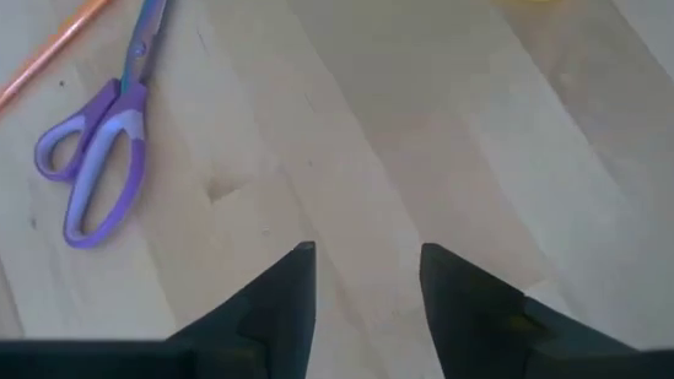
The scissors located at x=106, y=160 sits 23.9 centimetres from the camera.
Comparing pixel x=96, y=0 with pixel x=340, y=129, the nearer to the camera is pixel x=340, y=129.
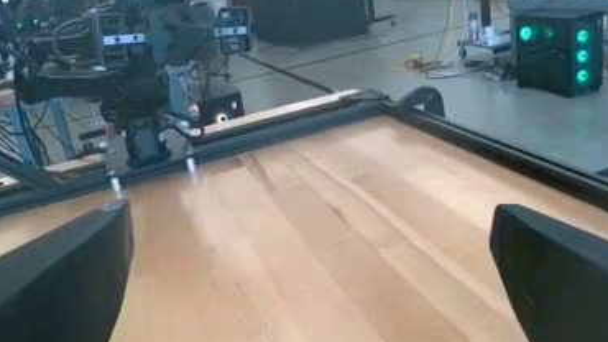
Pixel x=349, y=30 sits 475.0 centimetres from the camera.
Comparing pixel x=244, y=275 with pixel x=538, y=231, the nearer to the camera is pixel x=538, y=231.
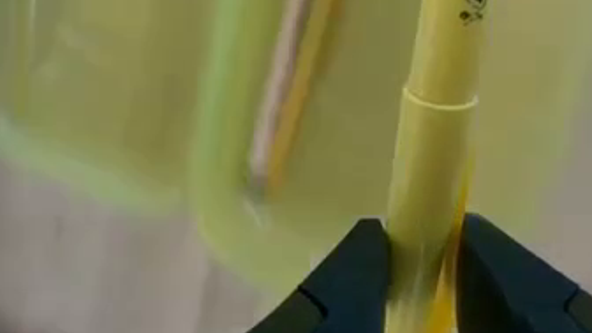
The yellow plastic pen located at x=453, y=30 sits 7.8 centimetres from the camera.
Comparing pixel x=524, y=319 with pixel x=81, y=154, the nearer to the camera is pixel x=524, y=319.
